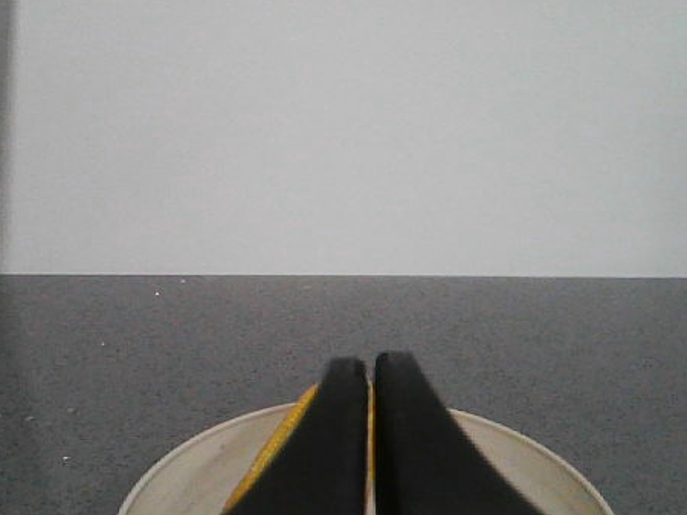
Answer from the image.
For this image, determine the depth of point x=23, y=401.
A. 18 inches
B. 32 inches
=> A
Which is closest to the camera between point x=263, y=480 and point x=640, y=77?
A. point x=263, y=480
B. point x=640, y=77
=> A
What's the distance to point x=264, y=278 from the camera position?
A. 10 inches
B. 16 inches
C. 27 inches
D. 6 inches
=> C
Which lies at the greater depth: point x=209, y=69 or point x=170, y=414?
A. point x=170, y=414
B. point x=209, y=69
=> B
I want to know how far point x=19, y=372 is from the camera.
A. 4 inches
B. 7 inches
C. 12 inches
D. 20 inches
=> D
